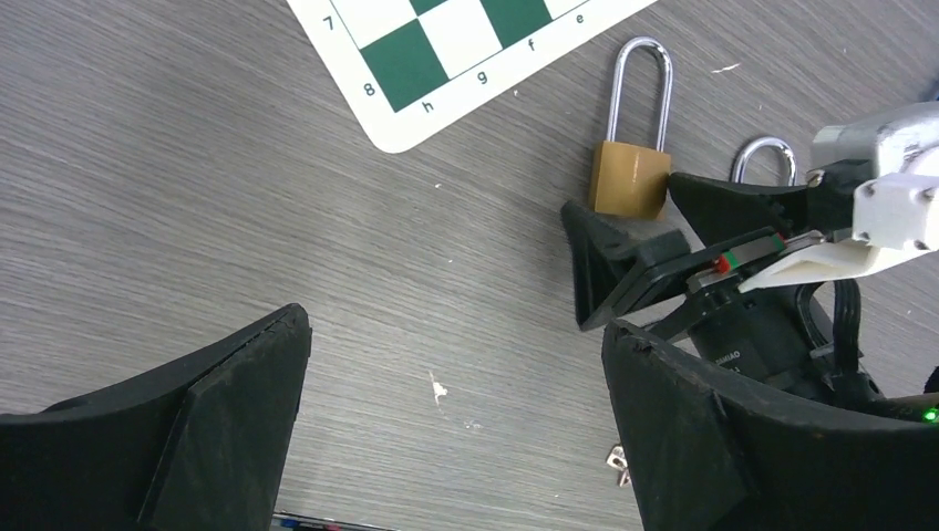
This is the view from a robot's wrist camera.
**Which border of the image, right or left, is farther from the padlock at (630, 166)?**
Left.

**To keep the padlock in view, which half of the photo should you cover, the left or right?**
Left.

